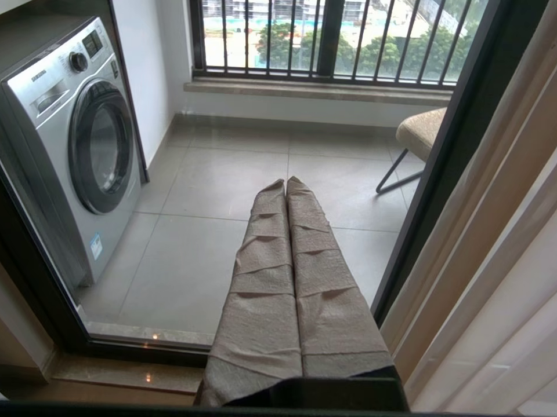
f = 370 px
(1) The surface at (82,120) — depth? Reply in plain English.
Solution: Depth: 3.6 ft.
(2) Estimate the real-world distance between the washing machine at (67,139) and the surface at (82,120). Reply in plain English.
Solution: Around 0.3 ft.
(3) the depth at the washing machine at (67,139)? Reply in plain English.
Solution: Depth: 3.5 ft.
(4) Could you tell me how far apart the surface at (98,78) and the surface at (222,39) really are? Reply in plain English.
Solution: Estimated: 3.2 ft.
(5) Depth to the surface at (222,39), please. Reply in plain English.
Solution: It's 6.6 ft away.
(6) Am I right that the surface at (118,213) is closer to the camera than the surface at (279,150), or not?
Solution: yes
